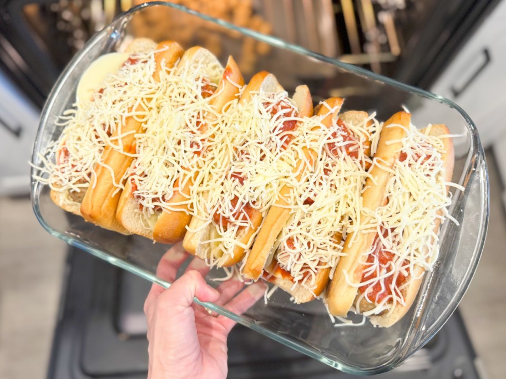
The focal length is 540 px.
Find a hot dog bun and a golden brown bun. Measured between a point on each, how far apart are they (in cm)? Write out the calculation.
Hot dog bun: at (374, 241), depth ≈ 42.0 cm
Golden brown bun: at (369, 201), depth ≈ 41.9 cm
Offset across the image ≈ 3.2 cm
Depth offset = 42.0 − 41.9 = 0.1 cm
Straight-line distance = √(offset across the image² + depth offset²) = √(3.2² + 0.1²) = 3.2 cm
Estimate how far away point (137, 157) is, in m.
0.456
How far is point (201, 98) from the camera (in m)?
0.451
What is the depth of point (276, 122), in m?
0.433
